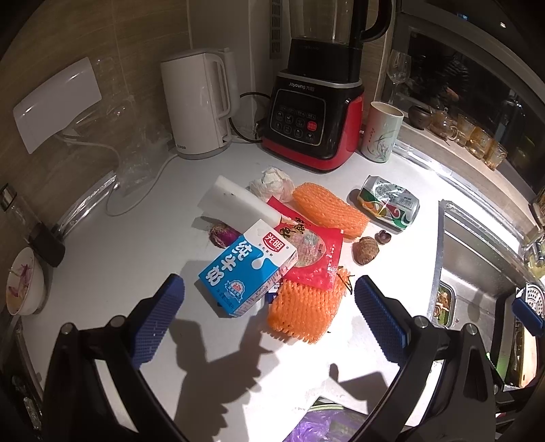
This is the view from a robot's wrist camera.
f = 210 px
Does the white tabletop located at x=119, y=258 appear closer to the camera than pixel x=312, y=155 in this picture? Yep
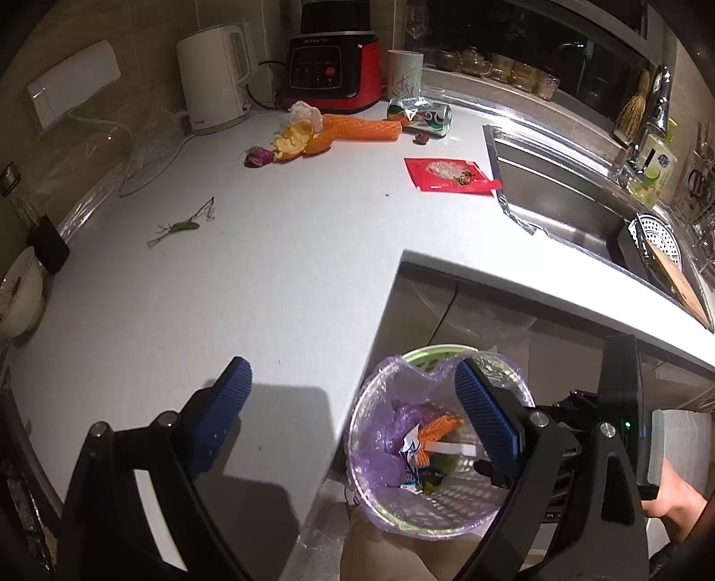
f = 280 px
Does the crushed can located at x=420, y=117 appear closer to the camera than the red wrapper located at x=449, y=175 in this picture? Nope
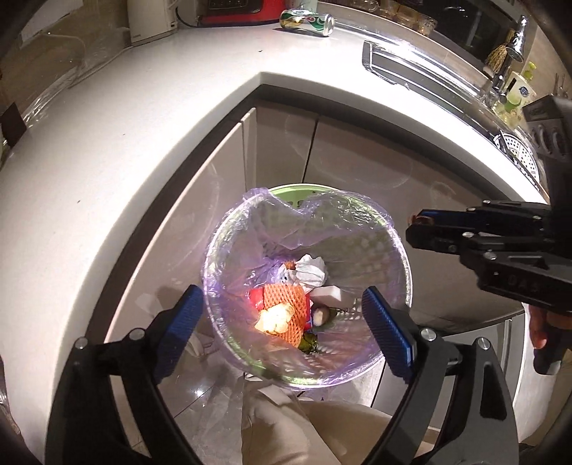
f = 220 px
Does the white table located at x=107, y=142 appear closer to the camera than pixel x=377, y=400 in this picture? Yep
